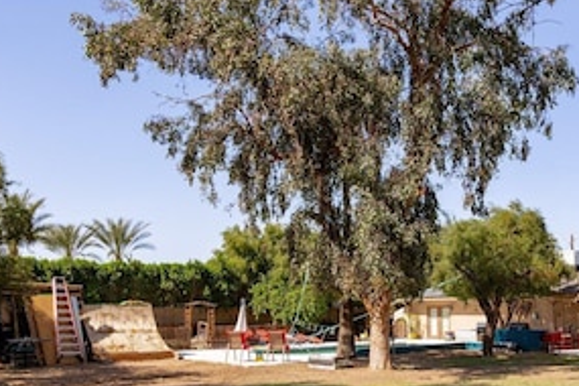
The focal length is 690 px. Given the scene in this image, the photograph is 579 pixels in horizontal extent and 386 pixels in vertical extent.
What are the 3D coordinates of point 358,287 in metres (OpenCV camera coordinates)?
(1.84, 2.49, 17.90)

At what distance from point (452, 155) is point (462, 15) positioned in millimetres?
3585

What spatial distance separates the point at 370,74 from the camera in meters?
17.7

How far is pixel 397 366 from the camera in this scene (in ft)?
68.1

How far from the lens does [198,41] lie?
19198 millimetres

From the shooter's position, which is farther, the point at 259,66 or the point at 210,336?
the point at 210,336

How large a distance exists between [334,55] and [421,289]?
651 centimetres

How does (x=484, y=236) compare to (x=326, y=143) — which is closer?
(x=326, y=143)

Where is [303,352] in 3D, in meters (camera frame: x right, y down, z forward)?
(0.63, 6.89, 29.27)

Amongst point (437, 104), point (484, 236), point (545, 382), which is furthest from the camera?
point (484, 236)

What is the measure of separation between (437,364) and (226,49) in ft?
36.9

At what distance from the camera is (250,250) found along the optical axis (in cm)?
4030

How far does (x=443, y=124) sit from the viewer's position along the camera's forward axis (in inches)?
703

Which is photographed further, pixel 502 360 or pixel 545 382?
pixel 502 360

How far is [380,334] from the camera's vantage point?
19.3 metres

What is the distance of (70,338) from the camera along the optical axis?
23.9 metres

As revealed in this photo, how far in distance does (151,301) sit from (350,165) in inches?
877

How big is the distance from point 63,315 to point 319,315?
16194 mm

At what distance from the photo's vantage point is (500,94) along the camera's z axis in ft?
58.1

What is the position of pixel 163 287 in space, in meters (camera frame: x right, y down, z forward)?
(-6.56, 5.13, 37.62)

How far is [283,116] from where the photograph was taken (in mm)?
18396

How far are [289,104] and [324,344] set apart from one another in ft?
48.9

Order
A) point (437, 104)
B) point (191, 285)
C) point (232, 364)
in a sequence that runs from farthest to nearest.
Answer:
point (191, 285) > point (232, 364) > point (437, 104)
